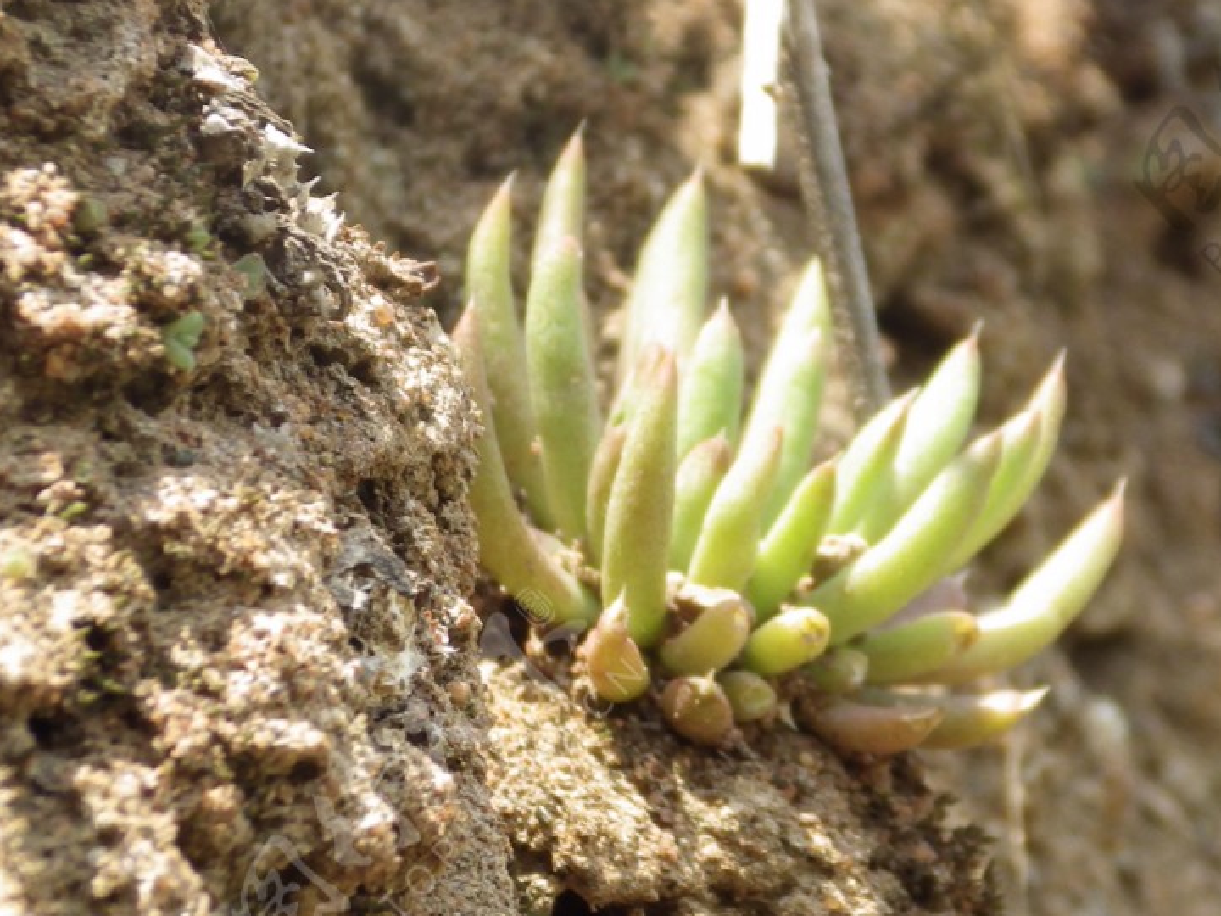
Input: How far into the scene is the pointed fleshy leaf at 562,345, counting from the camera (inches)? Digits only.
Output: 10.9
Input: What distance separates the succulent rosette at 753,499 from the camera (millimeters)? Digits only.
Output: 272
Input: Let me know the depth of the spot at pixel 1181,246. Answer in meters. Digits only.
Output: 0.390
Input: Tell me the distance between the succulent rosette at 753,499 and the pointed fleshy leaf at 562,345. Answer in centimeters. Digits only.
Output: 2.1
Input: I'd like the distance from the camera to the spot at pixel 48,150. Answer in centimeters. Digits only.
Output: 26.5
